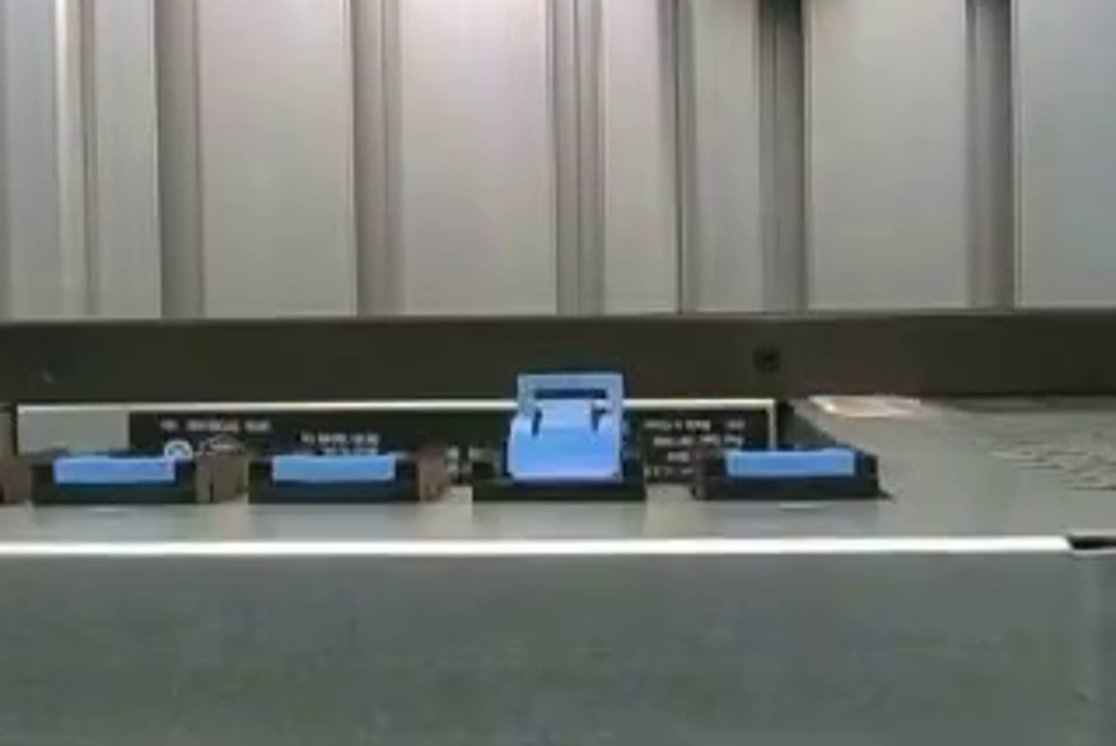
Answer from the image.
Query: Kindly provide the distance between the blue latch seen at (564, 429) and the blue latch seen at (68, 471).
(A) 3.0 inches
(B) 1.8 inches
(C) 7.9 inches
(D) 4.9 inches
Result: B
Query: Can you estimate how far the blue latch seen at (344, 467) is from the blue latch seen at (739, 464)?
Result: 1.4 inches
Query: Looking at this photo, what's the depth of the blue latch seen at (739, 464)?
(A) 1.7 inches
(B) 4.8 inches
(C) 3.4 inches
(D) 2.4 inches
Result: B
